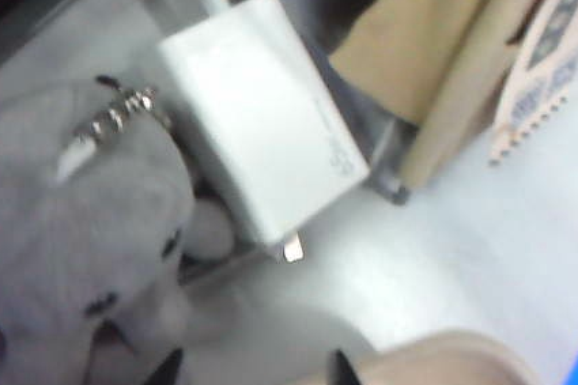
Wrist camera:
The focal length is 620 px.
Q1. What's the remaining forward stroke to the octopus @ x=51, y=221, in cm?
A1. 3.7

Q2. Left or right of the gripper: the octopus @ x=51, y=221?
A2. left

